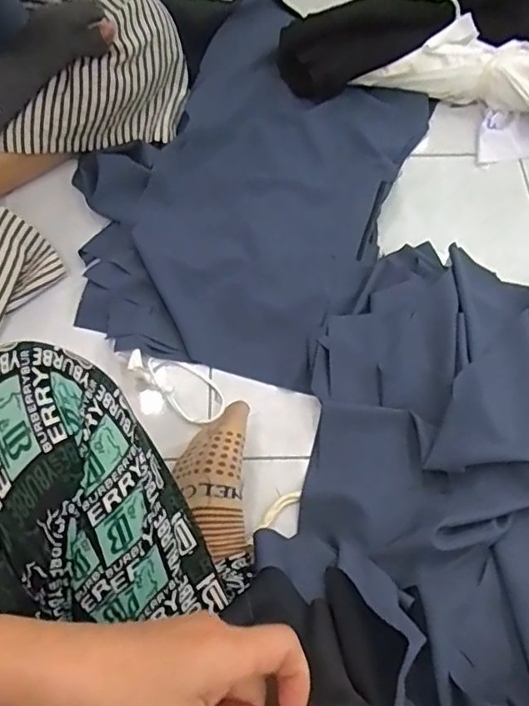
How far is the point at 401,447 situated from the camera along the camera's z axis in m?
0.537

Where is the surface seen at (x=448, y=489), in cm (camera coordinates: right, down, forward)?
(16.8, 12.4, 51.4)

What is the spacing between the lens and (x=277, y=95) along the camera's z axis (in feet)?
2.429

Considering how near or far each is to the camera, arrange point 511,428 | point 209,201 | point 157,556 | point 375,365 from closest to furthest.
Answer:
point 157,556
point 511,428
point 375,365
point 209,201

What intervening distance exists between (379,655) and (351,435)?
203 mm

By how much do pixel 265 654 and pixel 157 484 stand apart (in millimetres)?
156

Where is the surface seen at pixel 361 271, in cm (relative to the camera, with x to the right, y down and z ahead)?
(10.8, -9.1, 62.2)

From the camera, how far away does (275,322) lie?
60.1 centimetres

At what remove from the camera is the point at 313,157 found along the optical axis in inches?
26.53

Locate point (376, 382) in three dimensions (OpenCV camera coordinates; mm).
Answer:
(113, 30, 570)

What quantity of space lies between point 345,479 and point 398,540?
7.3 cm

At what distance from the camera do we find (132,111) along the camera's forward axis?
700 millimetres

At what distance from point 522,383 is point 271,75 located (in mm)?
514

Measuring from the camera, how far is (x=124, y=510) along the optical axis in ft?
1.228

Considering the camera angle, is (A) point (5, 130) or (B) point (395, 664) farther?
(A) point (5, 130)

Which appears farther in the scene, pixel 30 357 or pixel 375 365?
pixel 375 365

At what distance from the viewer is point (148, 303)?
2.009 ft

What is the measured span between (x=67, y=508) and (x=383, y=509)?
0.286m

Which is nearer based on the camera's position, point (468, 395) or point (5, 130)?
point (468, 395)

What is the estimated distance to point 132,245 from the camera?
623 millimetres

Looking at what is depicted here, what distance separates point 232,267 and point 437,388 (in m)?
0.255

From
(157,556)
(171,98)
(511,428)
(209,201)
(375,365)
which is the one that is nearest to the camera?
(157,556)

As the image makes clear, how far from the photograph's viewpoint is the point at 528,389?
1.774ft
